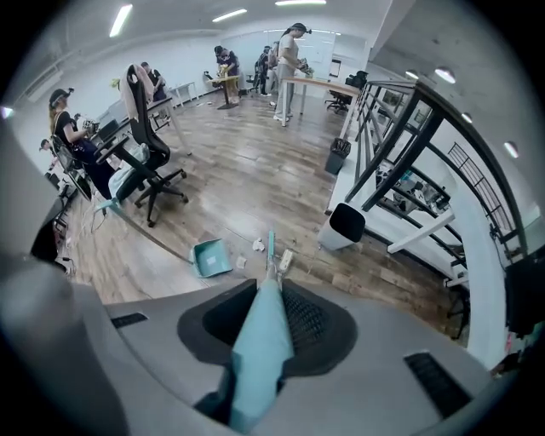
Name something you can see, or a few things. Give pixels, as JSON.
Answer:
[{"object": "long-handled broom", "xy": [261, 349]}]

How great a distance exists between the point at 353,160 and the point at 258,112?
83.35 inches

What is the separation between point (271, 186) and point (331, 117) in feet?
8.171

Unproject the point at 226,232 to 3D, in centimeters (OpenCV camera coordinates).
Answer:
(-32.9, 12.5, 93.4)

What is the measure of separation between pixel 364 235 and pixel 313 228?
457 millimetres

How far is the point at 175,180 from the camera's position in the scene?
122.1 centimetres

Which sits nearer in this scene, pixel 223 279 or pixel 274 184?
pixel 223 279

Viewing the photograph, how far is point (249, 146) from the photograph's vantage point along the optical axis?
1.516 metres

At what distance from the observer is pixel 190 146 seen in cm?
159.0

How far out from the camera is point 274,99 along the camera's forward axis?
2.820 metres

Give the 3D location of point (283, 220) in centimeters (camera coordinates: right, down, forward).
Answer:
(10.1, 3.6, 99.0)

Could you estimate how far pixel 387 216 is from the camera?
0.902m

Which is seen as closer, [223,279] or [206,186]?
[223,279]

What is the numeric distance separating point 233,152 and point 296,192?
3.066ft

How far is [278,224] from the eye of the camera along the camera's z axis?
3.202 feet

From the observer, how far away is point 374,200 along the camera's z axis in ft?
2.617

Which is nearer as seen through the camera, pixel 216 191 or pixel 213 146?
pixel 216 191

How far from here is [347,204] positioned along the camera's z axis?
75.4 cm
